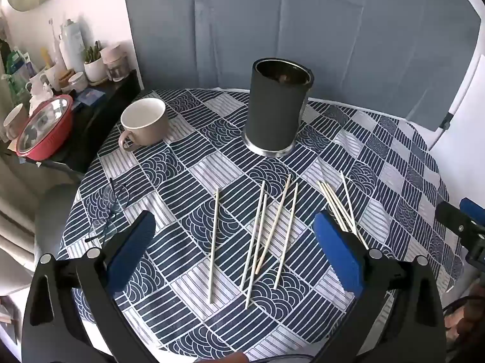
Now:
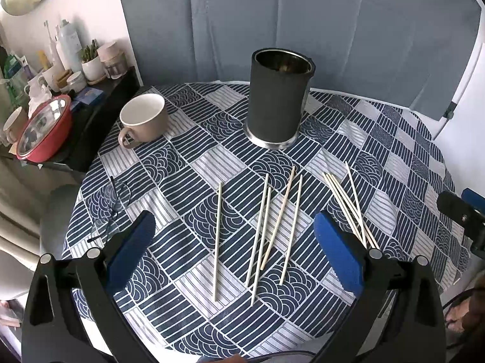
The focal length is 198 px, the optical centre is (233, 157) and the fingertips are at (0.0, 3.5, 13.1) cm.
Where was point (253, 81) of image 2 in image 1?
[253, 90]
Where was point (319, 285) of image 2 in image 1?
[312, 290]
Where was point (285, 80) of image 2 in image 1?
[284, 90]
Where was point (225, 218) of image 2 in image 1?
[222, 223]
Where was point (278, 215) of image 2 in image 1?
[273, 221]
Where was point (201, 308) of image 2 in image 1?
[196, 310]
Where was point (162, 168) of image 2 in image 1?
[160, 172]
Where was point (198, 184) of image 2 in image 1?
[196, 189]
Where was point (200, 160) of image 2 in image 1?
[198, 166]
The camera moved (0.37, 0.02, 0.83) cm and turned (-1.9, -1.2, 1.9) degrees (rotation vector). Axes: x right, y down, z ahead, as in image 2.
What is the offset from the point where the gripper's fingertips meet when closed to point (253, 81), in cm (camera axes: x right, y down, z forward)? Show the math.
Same point in image 1: (253, 90)
Lens distortion: small
Corrected for the turn = (253, 90) rotated by (1.9, 1.2, -1.9) degrees = (255, 82)
Disparity in x = 255 - 253 = 2 px, too small to triangulate
Depth ~ 30.7 cm
Right of the camera ~ 3.3 cm
Down from the camera ~ -12.5 cm
Offset = (right, down, depth) - fingertips = (3.3, -12.5, 30.7) - (0.0, 3.5, 13.1) = (3.3, -16.0, 17.6) cm
Is that point where the fingertips would close? no
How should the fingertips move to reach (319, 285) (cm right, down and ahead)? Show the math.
Same point in image 1: (312, 290)
Lens distortion: too large to triangulate
Depth ~ 22.6 cm
Right of the camera ~ 12.6 cm
Down from the camera ~ 18.9 cm
Offset = (right, down, depth) - fingertips = (12.6, 18.9, 22.6) - (0.0, 3.5, 13.1) = (12.6, 15.4, 9.5) cm
Is that point where the fingertips would close? no
